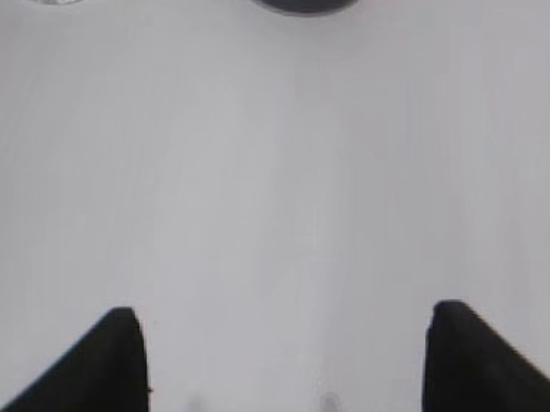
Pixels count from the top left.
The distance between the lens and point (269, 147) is 37.7 centimeters.
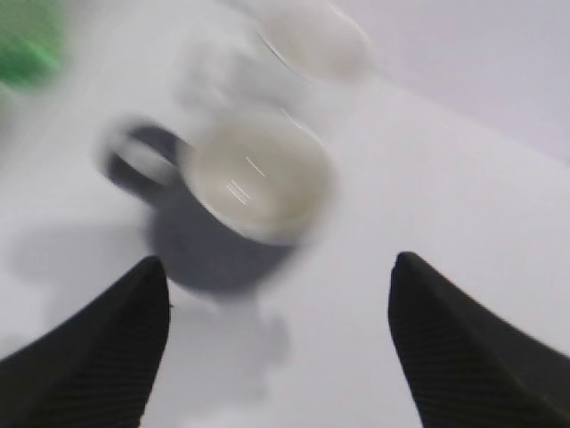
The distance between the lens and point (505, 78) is 40.0 centimeters.
